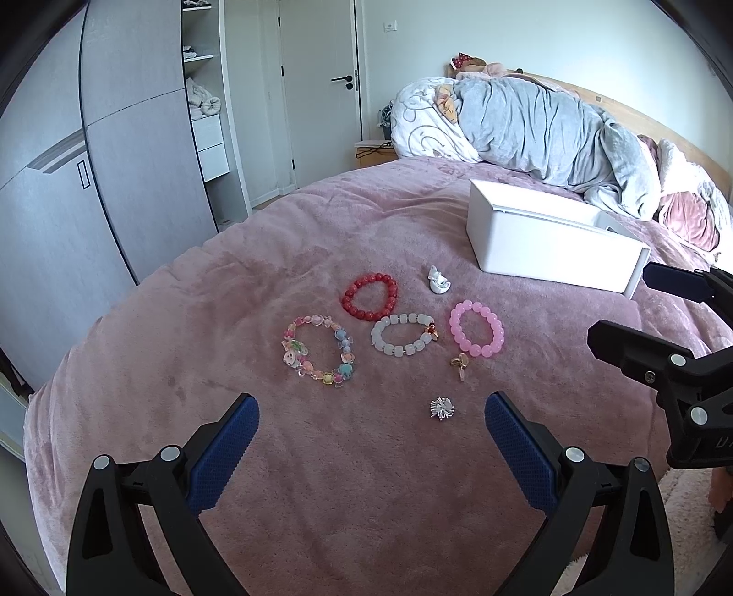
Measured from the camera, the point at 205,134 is 1.160 metres away.
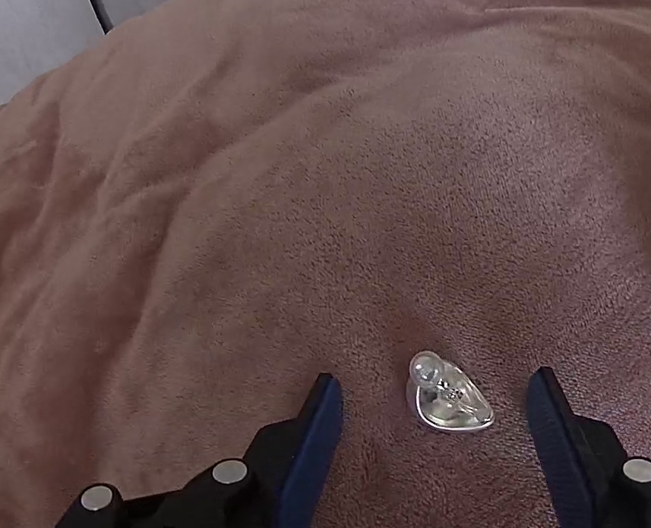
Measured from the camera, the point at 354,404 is 0.129 metres away.
